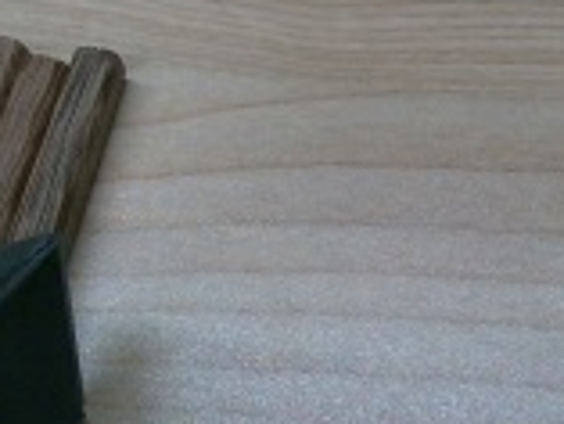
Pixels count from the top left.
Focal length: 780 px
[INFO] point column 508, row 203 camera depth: 0.106 meters
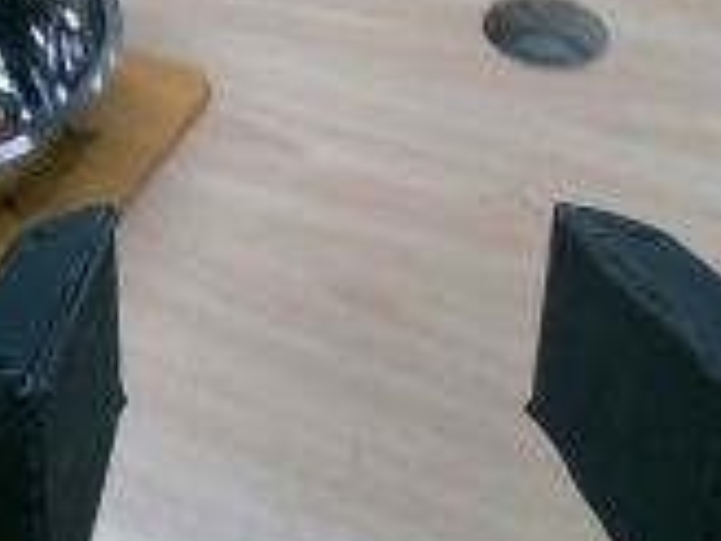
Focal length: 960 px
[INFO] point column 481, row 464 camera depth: 0.264 meters
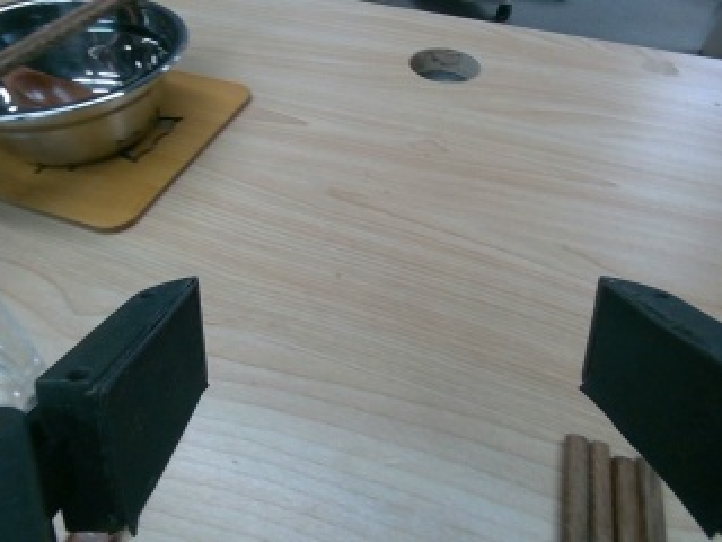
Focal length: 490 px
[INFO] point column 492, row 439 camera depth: 0.171 meters
